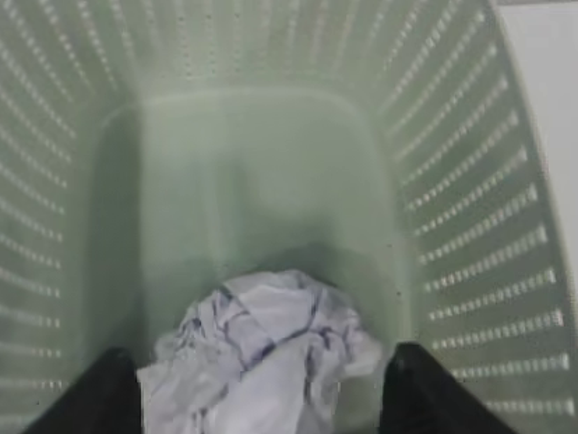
Operator: For this image, determine the depth of the waste paper seen at (249, 395).
(A) 7.0 cm (B) 11.8 cm (C) 20.0 cm
Robot: (C) 20.0 cm
Operator: the depth at the spot at pixel (504, 155)?
(A) 19.2 cm (B) 30.6 cm (C) 12.1 cm
Robot: (A) 19.2 cm
Operator: More than 30 cm between the camera and the spot at pixel (479, 81)?
(A) No (B) Yes
Robot: (A) No
Operator: i need the depth for the spot at pixel (401, 394)
(A) 21.6 cm (B) 15.1 cm (C) 10.6 cm
Robot: (C) 10.6 cm
